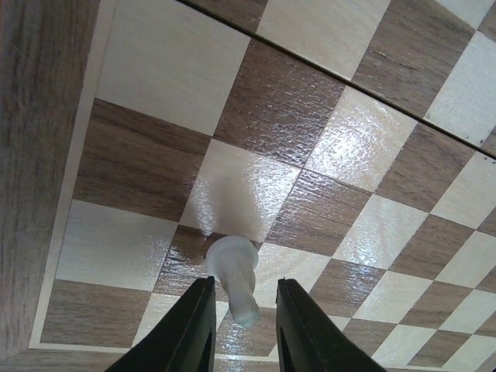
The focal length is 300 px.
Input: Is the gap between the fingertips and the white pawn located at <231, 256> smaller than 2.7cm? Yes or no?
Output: Yes.
